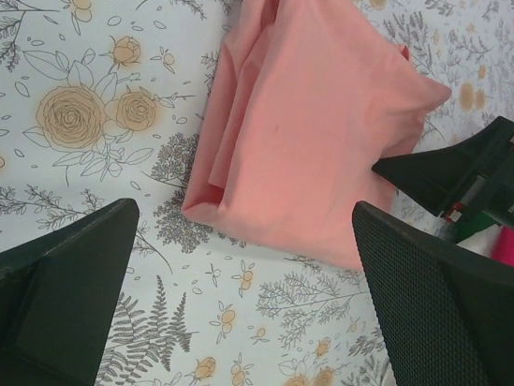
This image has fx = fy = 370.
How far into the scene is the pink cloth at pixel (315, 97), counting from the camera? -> 28.5 centimetres
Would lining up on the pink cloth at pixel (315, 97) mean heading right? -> yep
